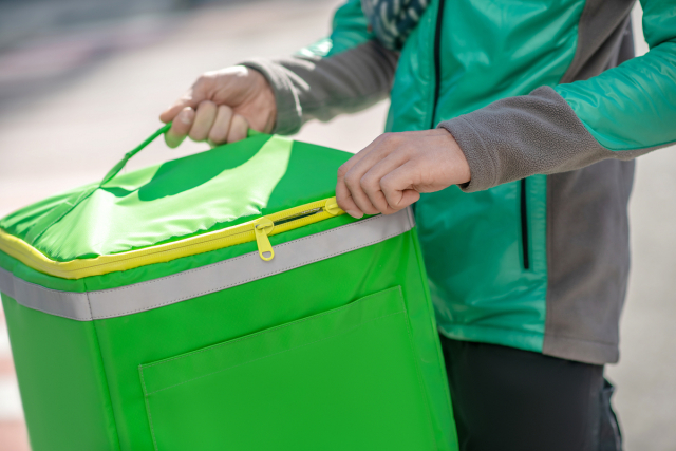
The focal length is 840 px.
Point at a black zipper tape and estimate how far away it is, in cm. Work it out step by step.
Position in the image: (524, 225)
Opposite edges: (523, 179), (526, 268)
Size in the image = √((526 − 523)² + (268 − 179)²) = 89 px
Actual size ≈ 11.0 cm
Depth = focal length × actual size / size in the image = 840 × 11.0 / 89 = 103.8 cm
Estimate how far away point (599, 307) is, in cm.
103.4
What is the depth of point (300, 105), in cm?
119.1
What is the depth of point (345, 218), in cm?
95.2
